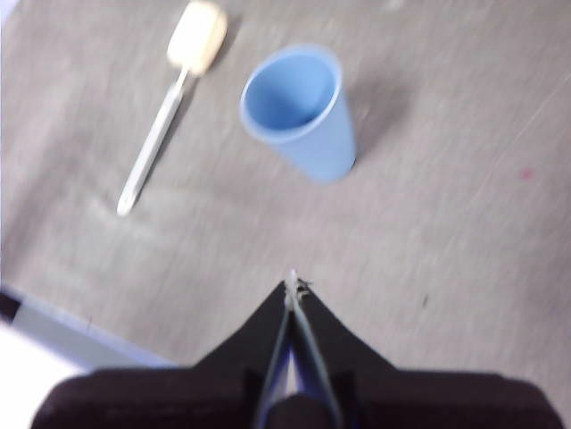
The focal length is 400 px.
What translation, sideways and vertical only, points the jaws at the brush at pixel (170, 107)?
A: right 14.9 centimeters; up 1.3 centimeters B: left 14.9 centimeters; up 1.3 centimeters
B
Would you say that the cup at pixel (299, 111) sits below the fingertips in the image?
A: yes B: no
B
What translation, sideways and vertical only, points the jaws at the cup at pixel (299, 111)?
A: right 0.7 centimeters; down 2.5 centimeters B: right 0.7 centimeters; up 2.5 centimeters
B
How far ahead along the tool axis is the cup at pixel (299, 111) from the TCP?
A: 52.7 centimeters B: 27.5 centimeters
B
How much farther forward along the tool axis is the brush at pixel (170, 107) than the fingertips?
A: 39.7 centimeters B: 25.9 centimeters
A
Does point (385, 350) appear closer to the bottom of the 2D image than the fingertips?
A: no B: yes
B
